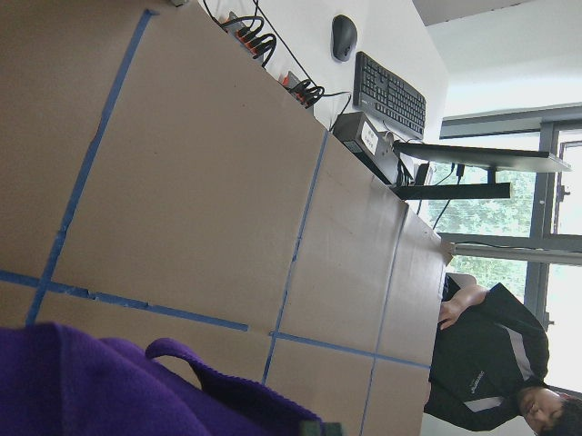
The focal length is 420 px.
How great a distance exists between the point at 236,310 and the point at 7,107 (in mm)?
399

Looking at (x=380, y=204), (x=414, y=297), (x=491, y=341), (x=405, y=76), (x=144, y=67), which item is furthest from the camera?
(x=491, y=341)

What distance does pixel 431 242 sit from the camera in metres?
1.296

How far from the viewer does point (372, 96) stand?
1138mm

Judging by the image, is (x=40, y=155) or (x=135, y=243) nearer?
(x=40, y=155)

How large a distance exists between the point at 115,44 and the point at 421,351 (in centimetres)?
114.5

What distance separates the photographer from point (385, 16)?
1.215m

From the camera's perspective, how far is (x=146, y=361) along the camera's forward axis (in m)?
0.246

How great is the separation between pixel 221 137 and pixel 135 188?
15.8 cm

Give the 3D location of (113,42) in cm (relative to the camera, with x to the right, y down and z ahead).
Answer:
(-20.4, -20.4, 48.2)

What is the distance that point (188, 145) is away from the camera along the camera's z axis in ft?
1.874

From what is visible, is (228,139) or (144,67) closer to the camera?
(144,67)

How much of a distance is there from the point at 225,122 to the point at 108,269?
0.872 ft

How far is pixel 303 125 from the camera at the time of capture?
0.768 m

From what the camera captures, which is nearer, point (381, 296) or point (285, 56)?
point (285, 56)

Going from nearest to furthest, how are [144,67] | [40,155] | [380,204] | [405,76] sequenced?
[40,155] < [144,67] < [380,204] < [405,76]

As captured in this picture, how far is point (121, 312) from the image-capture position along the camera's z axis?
19.86 inches

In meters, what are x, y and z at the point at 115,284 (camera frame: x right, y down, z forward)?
(-0.207, 0.075, 0.496)

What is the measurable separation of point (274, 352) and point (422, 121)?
0.991 metres

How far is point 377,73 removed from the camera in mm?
1158

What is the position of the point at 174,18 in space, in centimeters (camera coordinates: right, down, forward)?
(-15.1, -26.1, 54.4)

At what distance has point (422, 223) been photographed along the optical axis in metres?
1.231

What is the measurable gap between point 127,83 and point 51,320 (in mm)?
279
